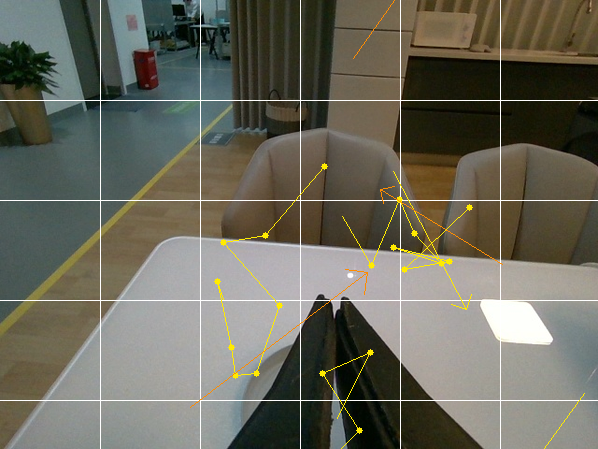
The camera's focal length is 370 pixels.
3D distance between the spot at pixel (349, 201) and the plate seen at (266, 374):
0.51 meters
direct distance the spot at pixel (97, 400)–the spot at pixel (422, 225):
0.68 meters
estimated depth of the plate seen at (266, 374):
0.48 meters
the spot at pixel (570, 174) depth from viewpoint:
0.85 meters
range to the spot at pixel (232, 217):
0.85 meters
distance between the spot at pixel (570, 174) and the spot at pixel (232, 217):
0.78 meters
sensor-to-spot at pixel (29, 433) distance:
0.44 meters
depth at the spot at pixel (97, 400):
0.48 meters
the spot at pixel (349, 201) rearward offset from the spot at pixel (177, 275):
0.18 meters
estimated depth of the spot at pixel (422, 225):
0.83 meters
